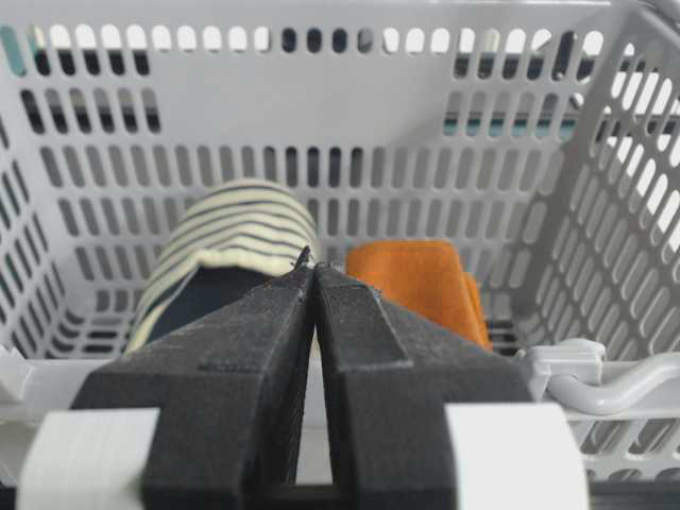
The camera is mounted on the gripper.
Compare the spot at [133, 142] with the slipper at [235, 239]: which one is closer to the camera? The nearer one is the slipper at [235, 239].
